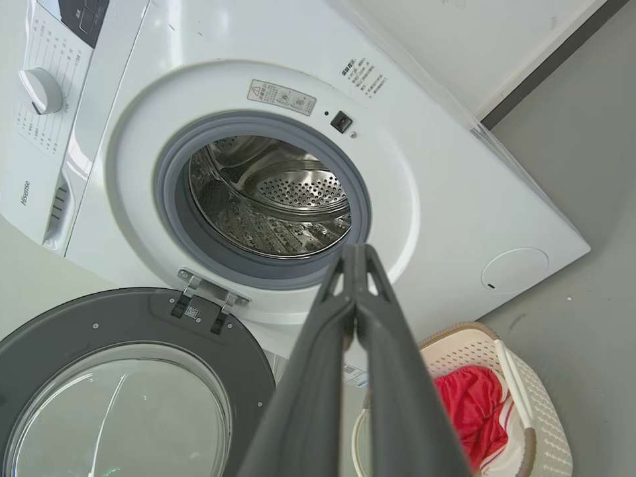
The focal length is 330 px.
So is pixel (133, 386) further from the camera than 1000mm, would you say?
no

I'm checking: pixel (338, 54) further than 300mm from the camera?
yes

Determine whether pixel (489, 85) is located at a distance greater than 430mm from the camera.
yes

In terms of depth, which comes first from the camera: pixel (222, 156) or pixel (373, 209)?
pixel (373, 209)

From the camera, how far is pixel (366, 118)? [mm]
418

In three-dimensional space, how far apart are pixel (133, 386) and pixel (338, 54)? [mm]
565

